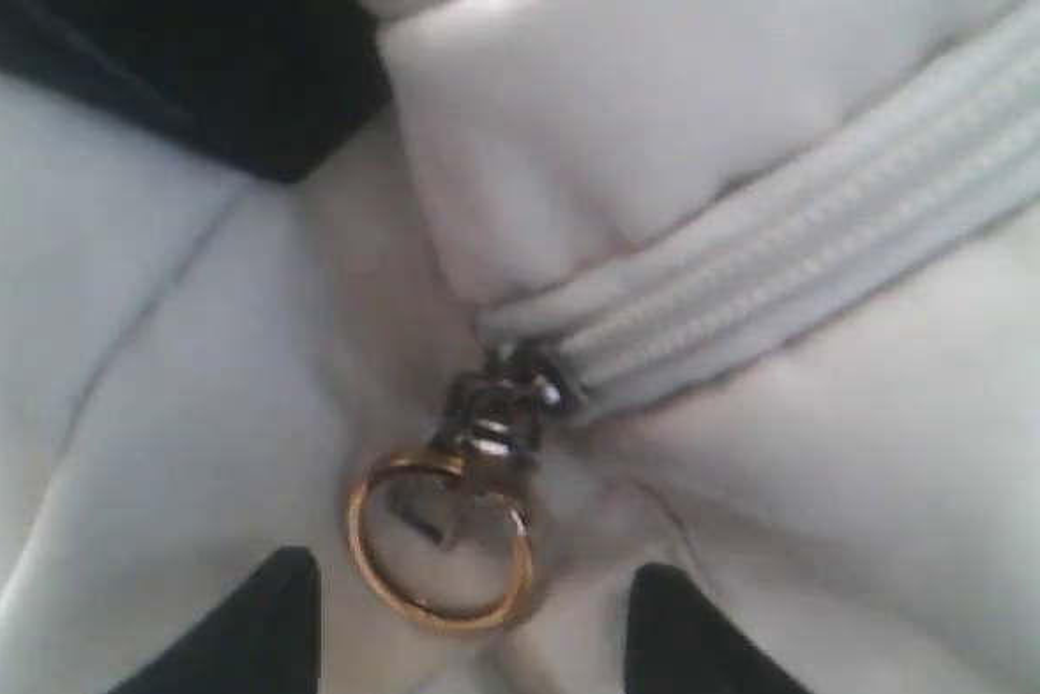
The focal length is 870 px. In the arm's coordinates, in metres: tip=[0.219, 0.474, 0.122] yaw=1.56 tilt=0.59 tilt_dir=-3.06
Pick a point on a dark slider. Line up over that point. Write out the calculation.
Dark slider: pixel (502, 415)
Spot straight below the gripper: (468, 618)
Offset right in the image ≈ 0.005 m
Offset up in the image ≈ 0.024 m
Image right, in the arm's axes = (cos(yaw), sin(yaw)) = (cos(1.56), sin(1.56)) = (0.011, 1.000)
Image up, in the arm's axes = (-sin(yaw), cos(yaw)) = (-1.000, 0.011)
Move = offset right × image right + offset up × image up = 0.005 × (0.011, 1.000) + 0.024 × (-1.000, 0.011) = (-0.024, 0.005) m
Target = tip + move = (0.219, 0.474) + (-0.024, 0.005) = (0.195, 0.479) m
Distance to move = √((-0.024)² + 0.005²) = 0.025 m
Lined up before the move (within 0.02 m)? 0.025 ≥ 0.02, so no
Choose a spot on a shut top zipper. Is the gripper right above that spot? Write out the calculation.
Shut top zipper: pixel (793, 265)
Spot straight below the gripper: (468, 618)
Offset right in the image ≈ 0.035 m
Offset up in the image ≈ 0.037 m
Image right, in the arm's axes = (cos(yaw), sin(yaw)) = (cos(1.56), sin(1.56)) = (0.011, 1.000)
Image up, in the arm's axes = (-sin(yaw), cos(yaw)) = (-1.000, 0.011)
Move = offset right × image right + offset up × image up = 0.035 × (0.011, 1.000) + 0.037 × (-1.000, 0.011) = (-0.037, 0.035) m
Target = tip + move = (0.219, 0.474) + (-0.037, 0.035) = (0.182, 0.509) m
Distance to move = √((-0.037)² + 0.035²) = 0.051 m
Lined up (within 0.02 m)? 0.051 ≥ 0.02, so no
